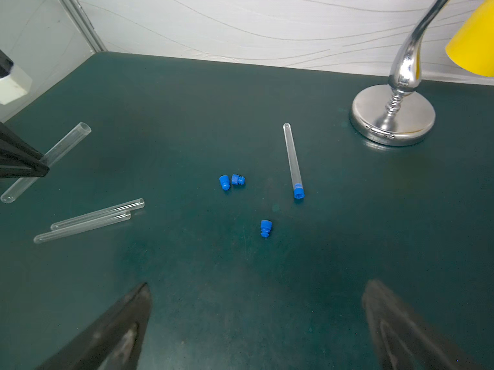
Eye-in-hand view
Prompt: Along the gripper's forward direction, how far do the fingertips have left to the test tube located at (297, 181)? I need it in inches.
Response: 10.2 inches.

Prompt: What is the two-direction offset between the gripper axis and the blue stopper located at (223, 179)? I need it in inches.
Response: 2.3 inches left, 3.5 inches down.

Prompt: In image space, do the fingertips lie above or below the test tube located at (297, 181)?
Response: Below.

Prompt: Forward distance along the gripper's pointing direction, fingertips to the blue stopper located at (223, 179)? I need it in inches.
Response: 10.4 inches.

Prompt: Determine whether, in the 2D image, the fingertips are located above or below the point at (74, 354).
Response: Above.

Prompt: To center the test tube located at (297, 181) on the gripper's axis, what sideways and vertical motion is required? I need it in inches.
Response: 2.6 inches right, 3.6 inches down.

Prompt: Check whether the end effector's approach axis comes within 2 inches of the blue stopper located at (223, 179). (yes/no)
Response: No.

